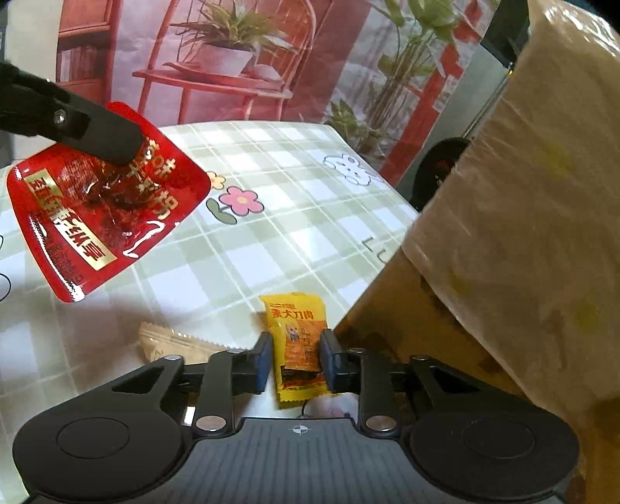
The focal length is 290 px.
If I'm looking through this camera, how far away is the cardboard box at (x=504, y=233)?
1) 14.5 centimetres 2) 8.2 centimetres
2
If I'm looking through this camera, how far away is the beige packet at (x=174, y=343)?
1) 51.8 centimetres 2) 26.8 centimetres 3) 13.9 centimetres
3
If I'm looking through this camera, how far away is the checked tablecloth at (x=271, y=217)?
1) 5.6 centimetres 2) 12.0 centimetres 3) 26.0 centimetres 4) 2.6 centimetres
3
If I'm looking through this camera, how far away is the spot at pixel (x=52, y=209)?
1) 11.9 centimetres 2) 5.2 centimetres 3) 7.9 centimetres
3
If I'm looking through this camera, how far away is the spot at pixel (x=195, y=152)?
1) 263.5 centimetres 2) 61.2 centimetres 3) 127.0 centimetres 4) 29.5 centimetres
4
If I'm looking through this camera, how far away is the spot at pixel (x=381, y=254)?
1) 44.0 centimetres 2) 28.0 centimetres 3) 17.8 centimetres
2
